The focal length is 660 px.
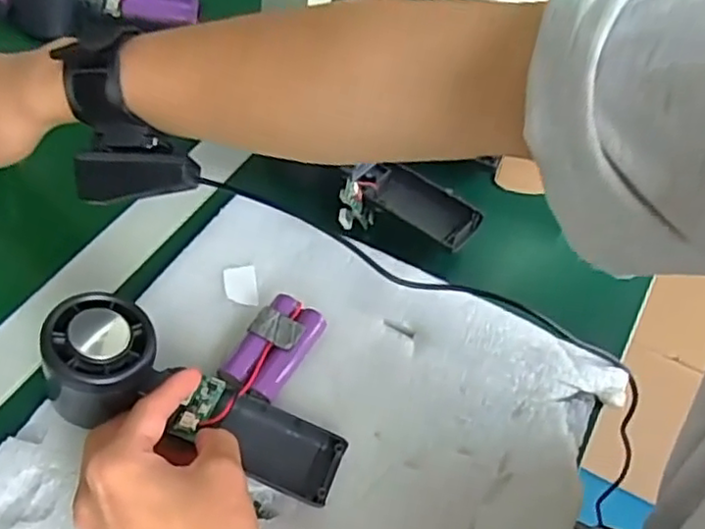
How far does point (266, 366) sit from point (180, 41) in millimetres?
178

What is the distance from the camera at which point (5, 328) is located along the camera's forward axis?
381 mm

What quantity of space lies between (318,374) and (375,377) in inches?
1.36

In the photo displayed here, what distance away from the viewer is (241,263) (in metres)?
0.43

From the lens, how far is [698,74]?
26.2 cm

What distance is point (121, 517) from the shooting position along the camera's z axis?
24.3cm

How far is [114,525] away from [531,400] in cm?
25.1

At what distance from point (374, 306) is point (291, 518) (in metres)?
0.15

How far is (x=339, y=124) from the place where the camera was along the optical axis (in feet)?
1.17

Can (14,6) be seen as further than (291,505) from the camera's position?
Yes

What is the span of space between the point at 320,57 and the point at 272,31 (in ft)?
0.10

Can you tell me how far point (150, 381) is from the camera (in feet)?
1.08

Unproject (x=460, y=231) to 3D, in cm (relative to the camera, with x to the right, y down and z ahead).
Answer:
(7.0, -1.8, 46.8)

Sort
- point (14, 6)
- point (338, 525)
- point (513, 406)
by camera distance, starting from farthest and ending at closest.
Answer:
point (14, 6)
point (513, 406)
point (338, 525)

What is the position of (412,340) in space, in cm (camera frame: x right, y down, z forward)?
(3.5, 4.9, 41.2)

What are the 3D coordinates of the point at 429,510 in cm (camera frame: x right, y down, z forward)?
(4.0, 12.9, 33.3)

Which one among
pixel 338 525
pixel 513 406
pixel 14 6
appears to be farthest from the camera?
pixel 14 6

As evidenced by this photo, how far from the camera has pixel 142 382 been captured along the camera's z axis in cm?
32.2

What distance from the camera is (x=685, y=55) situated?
0.27 metres

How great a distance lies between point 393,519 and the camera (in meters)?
0.33

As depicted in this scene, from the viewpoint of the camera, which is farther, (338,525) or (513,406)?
(513,406)

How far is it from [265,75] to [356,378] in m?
0.17

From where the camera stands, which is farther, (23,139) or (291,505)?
(23,139)
